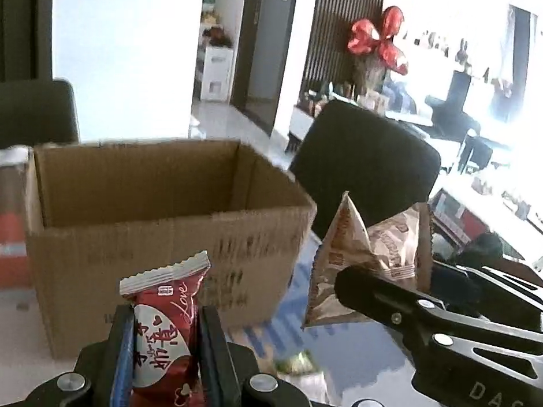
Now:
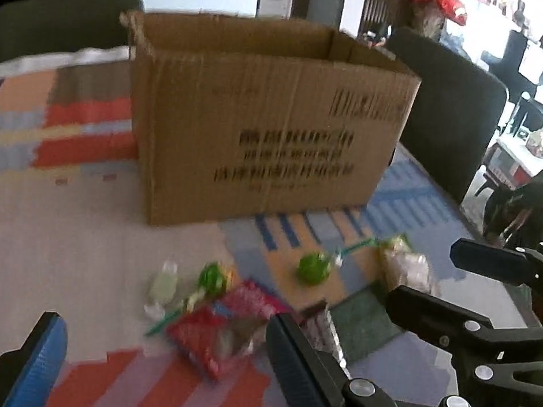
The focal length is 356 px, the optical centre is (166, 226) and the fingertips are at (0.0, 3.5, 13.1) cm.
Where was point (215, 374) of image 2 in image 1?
out of view
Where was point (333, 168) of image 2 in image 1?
[225, 302]
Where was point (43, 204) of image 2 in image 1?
out of view
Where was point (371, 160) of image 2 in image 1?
[267, 287]
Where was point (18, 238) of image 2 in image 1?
out of view
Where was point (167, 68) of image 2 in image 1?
[46, 242]
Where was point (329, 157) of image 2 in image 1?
[219, 294]
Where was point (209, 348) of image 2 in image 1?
out of view
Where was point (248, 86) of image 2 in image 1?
[122, 251]
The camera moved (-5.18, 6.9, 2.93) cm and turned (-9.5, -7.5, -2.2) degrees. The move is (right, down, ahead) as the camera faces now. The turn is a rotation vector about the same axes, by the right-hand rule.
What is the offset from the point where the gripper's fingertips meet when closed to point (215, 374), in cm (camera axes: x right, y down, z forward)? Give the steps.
Same point in image 1: out of view, so can't triangulate
Depth ≈ 20.2 cm
Right of the camera ≈ 3.0 cm
Down from the camera ≈ 9.0 cm
From the fingertips = (right, down, depth) - fingertips = (3.0, 9.0, 20.2) - (0.0, 3.5, 13.1) = (3.0, 5.5, 7.1) cm
Between the fingers? no
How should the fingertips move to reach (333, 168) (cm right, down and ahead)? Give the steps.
Same point in image 1: (225, 302)
Lens distortion: too large to triangulate
Depth ≈ 28.3 cm
Right of the camera ≈ 14.5 cm
Down from the camera ≈ -5.0 cm
From the fingertips = (right, down, depth) - fingertips = (14.5, -5.0, 28.3) - (0.0, 3.5, 13.1) = (14.5, -8.5, 15.2) cm
Between the fingers? no
